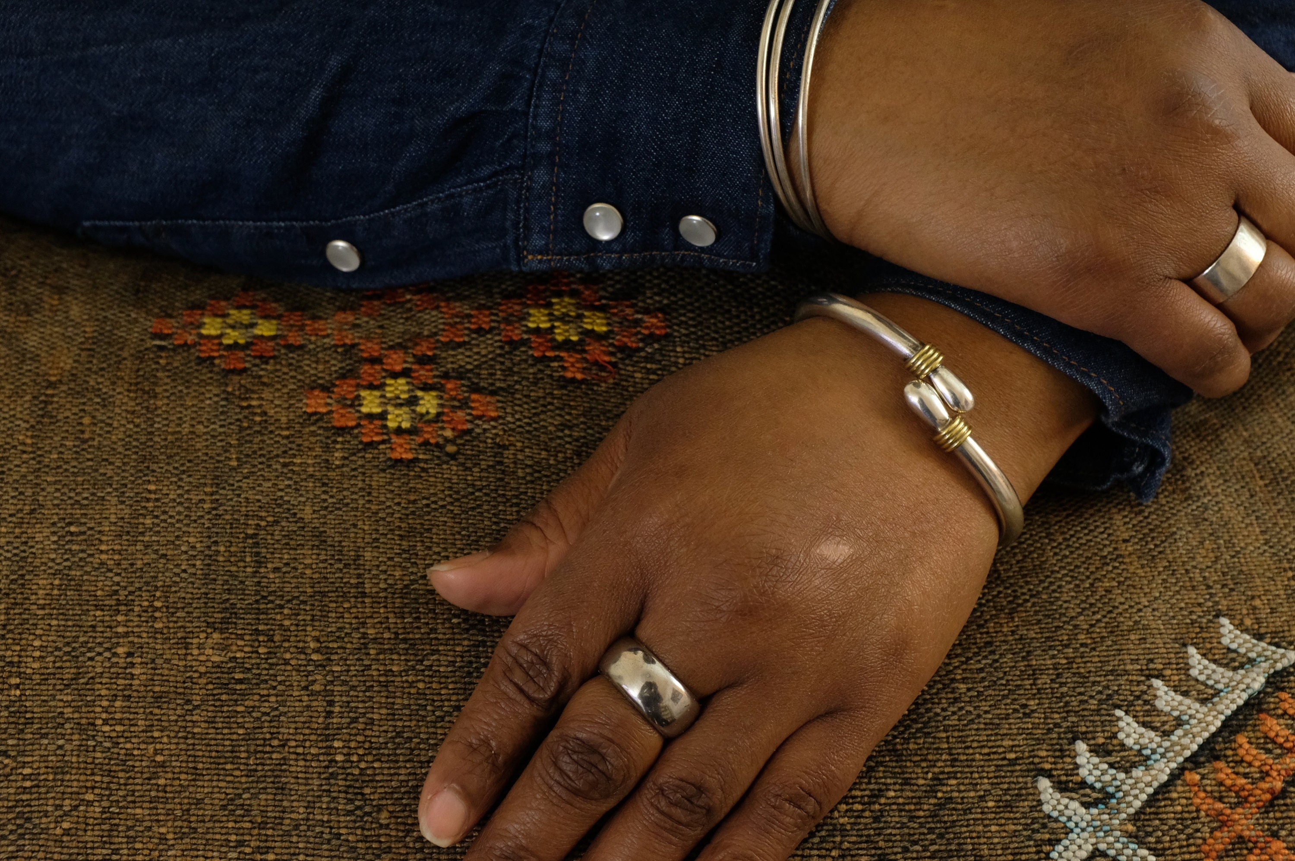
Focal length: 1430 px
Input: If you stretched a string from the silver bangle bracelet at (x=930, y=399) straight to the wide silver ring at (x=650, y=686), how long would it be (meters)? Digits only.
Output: 0.078
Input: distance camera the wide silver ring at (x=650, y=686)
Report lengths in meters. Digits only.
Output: 0.268
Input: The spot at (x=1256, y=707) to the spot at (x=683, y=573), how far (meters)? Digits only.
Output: 0.121
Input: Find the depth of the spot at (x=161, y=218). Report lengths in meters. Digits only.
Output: 0.333
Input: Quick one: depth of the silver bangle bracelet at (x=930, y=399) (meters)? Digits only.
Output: 0.279
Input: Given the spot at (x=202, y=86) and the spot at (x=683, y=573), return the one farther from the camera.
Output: spot at (x=202, y=86)
